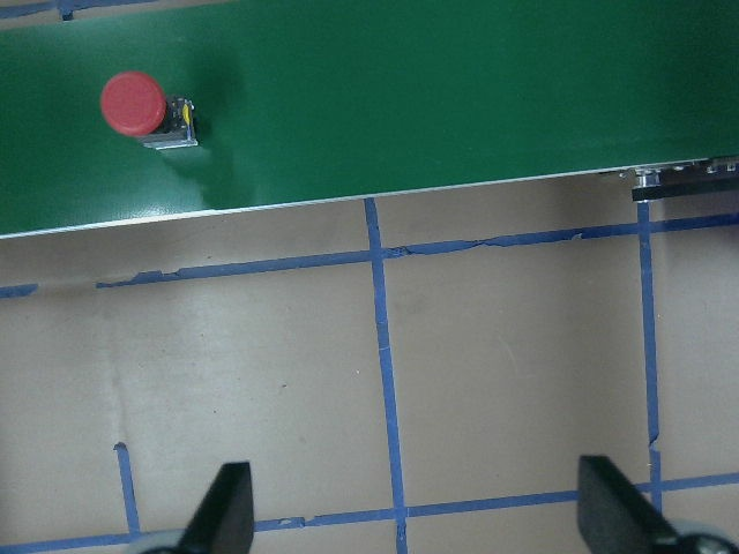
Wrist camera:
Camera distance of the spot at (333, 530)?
Looks like 49.6 cm.
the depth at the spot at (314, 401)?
About 48.5 cm from the camera.
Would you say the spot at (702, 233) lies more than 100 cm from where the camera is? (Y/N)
N
